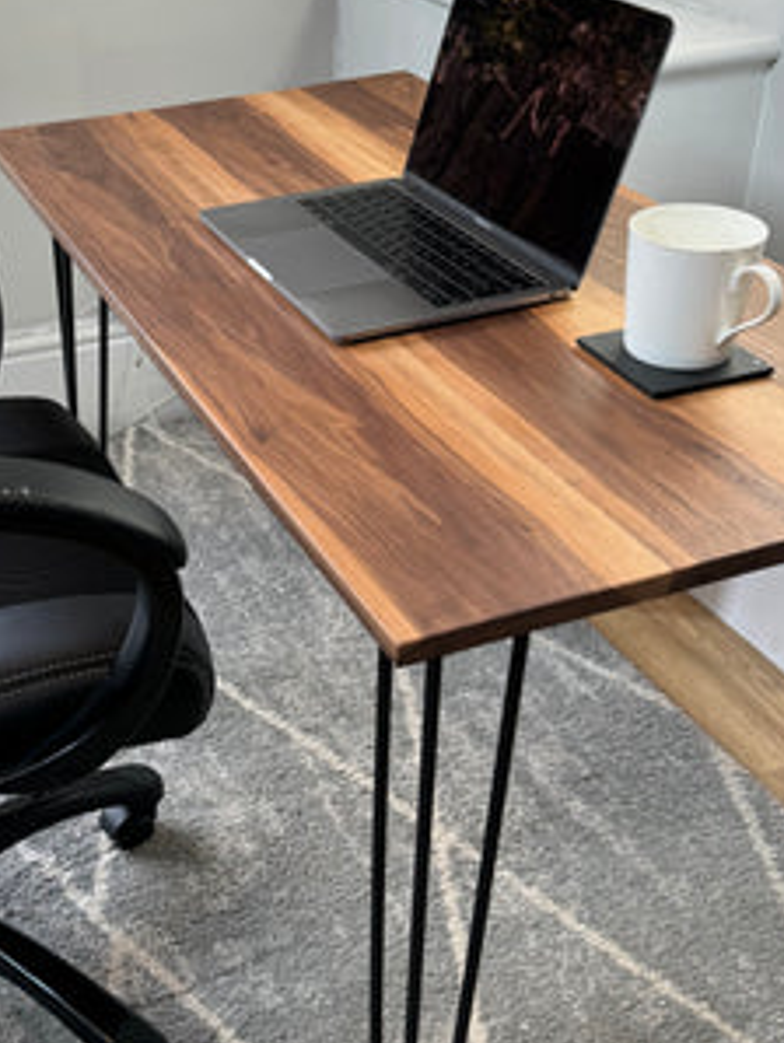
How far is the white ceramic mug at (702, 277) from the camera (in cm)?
115.8
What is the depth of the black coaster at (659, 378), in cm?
118.7
